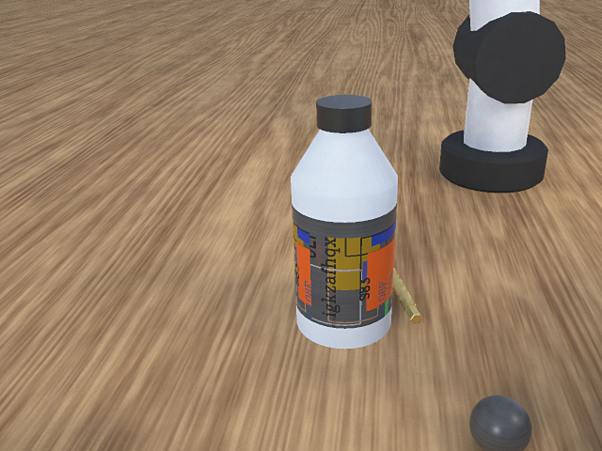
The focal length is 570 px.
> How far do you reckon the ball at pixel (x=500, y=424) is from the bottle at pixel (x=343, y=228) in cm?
approximately 12.1 cm
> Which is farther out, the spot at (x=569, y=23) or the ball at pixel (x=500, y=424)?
the spot at (x=569, y=23)
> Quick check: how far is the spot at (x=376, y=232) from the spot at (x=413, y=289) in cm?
approximately 10.1 cm
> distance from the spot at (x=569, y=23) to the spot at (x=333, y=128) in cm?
approximately 147.5 cm
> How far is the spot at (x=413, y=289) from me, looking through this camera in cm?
approximately 39.8 cm
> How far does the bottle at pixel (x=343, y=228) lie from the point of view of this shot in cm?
approximately 30.7 cm
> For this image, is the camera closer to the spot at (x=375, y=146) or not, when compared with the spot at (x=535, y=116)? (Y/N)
Y
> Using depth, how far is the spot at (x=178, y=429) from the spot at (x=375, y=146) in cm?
approximately 18.1 cm
